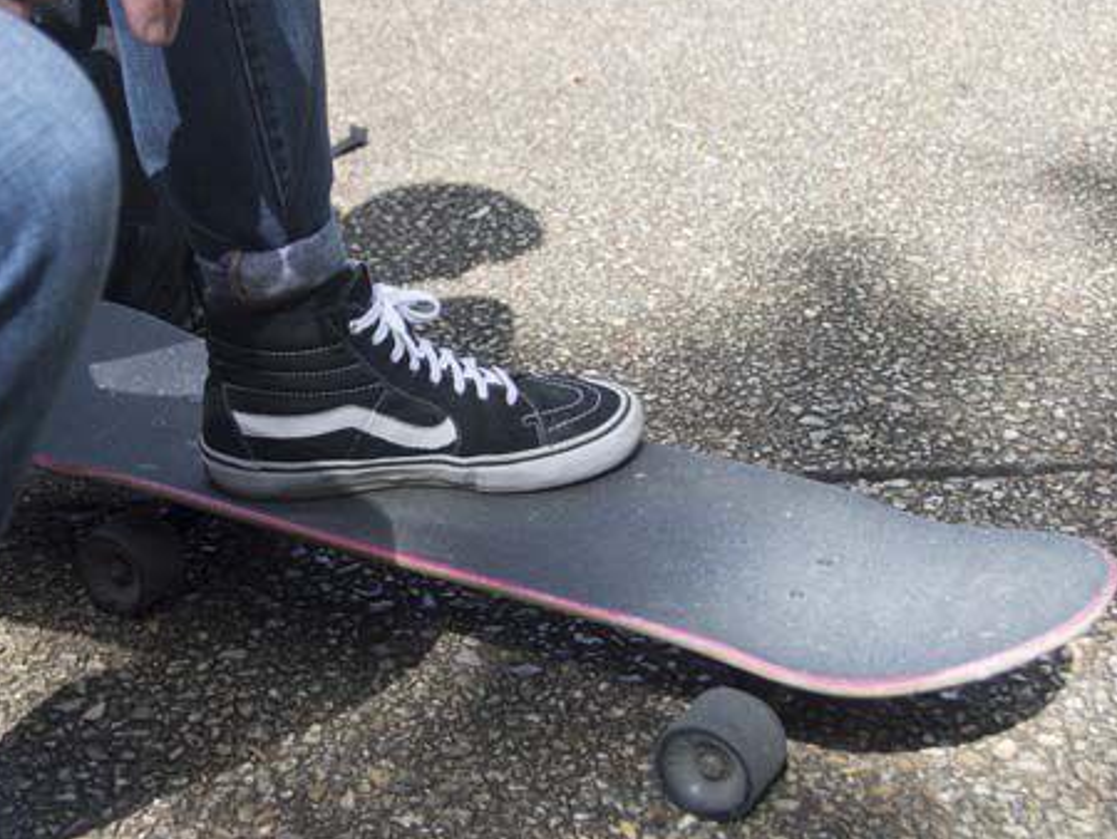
<question>Where along the depth axis is the skateboard, counting from the camera, in m? Tell me briefly.</question>
<answer>That's 1.44 m.</answer>
<question>Before the grasp: does the skateboard fit within a 0.41 m grip aperture?</question>
<answer>yes</answer>
